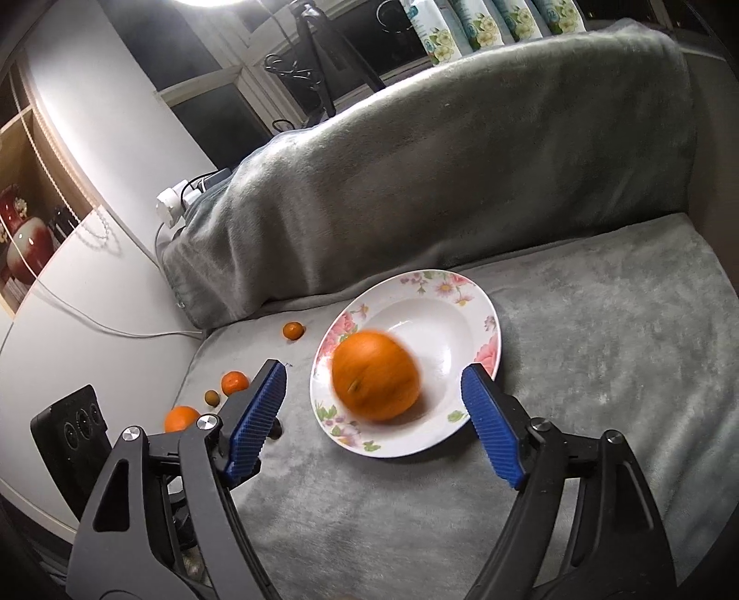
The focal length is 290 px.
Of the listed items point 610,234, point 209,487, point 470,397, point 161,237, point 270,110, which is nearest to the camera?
point 209,487

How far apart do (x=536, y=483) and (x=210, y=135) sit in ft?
3.359

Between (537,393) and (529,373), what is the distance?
1.9 centimetres

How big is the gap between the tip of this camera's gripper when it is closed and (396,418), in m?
0.109

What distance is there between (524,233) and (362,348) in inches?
7.79

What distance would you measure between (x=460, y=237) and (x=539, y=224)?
86 mm

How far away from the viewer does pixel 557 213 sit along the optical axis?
22.7cm

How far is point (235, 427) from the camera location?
0.234 feet

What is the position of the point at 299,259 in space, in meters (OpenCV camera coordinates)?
(-0.094, -0.043, 0.367)

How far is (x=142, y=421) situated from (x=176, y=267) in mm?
315

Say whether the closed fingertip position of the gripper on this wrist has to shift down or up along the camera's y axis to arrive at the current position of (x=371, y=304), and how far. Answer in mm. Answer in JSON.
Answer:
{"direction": "up", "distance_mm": 23}

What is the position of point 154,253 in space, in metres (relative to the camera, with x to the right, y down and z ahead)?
(-0.456, -0.080, 0.470)

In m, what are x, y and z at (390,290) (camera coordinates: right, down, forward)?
(0.020, -0.001, 0.295)

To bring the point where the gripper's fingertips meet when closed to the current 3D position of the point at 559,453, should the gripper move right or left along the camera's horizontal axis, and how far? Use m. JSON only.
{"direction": "right", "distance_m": 0.049}

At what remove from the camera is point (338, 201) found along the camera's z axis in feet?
0.892

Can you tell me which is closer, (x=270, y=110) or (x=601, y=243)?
(x=601, y=243)

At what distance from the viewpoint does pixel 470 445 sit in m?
0.173

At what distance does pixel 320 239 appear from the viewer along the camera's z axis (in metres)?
0.312

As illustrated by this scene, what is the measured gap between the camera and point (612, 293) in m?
0.176

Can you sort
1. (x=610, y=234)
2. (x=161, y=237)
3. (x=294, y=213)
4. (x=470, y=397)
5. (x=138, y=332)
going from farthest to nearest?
(x=161, y=237) > (x=138, y=332) > (x=294, y=213) > (x=610, y=234) > (x=470, y=397)

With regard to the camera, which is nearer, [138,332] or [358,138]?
[358,138]

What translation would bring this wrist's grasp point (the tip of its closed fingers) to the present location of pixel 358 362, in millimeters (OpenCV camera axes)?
(-10, 13, 67)

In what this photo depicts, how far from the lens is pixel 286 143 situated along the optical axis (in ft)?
0.865

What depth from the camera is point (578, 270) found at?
21.1 cm

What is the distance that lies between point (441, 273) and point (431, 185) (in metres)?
0.084

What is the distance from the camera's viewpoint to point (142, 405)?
15.10 inches
